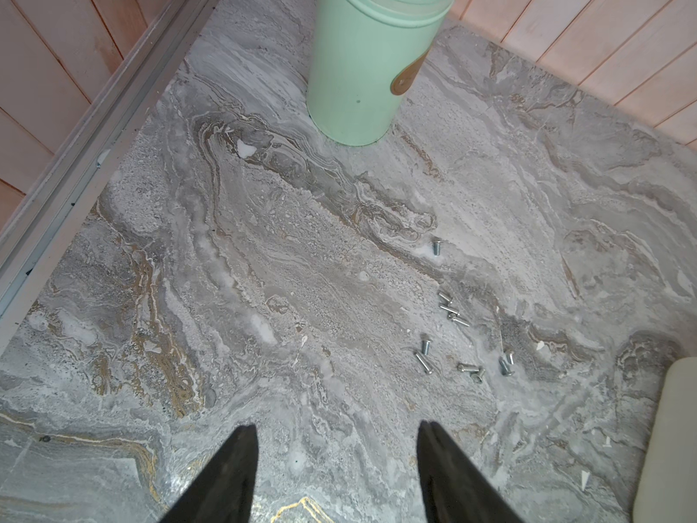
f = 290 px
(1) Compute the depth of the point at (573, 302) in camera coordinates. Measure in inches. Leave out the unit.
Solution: 14.1
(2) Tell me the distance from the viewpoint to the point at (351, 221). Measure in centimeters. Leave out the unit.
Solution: 32.0
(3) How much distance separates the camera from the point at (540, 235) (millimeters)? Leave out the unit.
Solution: 371
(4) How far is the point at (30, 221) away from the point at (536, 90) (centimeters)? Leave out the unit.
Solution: 63.2
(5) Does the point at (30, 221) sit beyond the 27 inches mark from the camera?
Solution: No
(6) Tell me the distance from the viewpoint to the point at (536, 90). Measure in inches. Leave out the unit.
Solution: 16.8
